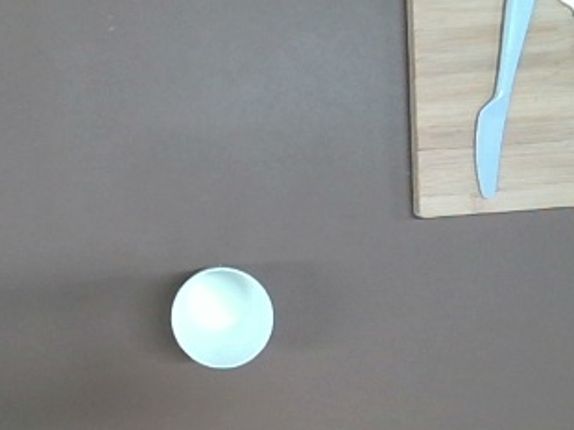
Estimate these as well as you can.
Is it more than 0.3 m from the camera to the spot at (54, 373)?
yes

